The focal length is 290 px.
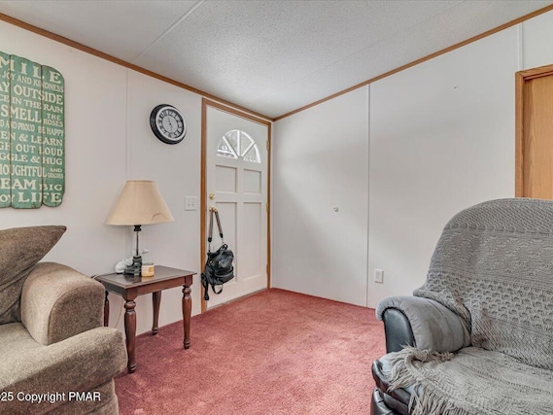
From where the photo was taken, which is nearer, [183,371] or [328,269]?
[183,371]

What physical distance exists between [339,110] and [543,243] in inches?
85.1

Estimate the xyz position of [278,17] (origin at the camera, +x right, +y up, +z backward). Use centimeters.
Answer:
(2, 117, -182)

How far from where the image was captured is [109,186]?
210 centimetres

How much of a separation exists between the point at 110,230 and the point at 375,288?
7.39ft

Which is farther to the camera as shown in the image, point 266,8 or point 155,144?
point 155,144

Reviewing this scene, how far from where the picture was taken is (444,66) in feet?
7.73

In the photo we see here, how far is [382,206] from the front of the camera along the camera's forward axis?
2.68 metres

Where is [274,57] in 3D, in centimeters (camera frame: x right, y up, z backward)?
(-1, 114, -224)

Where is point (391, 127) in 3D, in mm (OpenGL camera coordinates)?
(1046, 724, -2636)

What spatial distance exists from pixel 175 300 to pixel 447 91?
2.83 m

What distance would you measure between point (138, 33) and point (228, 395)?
217 cm

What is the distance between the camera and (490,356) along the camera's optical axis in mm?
1079

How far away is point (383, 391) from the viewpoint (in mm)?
957

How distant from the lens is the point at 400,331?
3.65 ft

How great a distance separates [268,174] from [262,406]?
2469 millimetres

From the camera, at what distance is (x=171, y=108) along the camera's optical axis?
7.99 ft

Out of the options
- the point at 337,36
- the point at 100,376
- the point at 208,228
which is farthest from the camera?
the point at 208,228

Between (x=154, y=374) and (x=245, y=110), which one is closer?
(x=154, y=374)

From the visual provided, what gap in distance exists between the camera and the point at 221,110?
290 cm

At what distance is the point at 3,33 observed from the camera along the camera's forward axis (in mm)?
1684

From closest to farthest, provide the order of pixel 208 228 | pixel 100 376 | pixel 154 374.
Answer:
pixel 100 376 < pixel 154 374 < pixel 208 228

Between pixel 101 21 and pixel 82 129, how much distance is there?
0.67 meters
